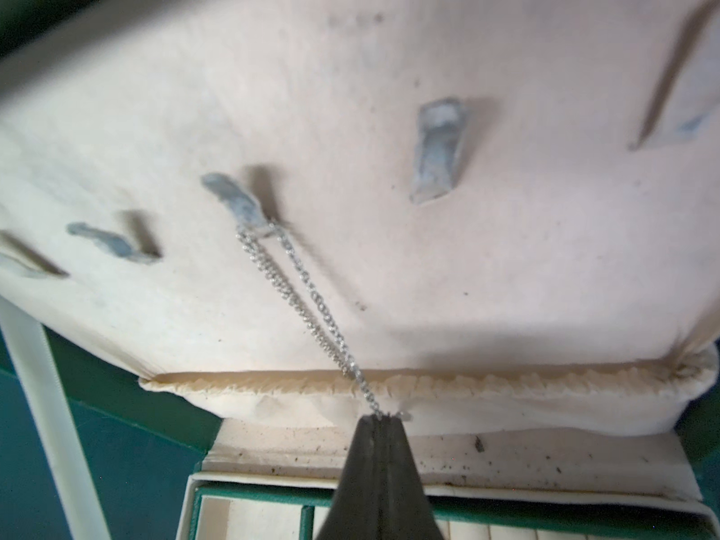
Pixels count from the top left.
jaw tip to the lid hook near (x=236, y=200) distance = 8 cm
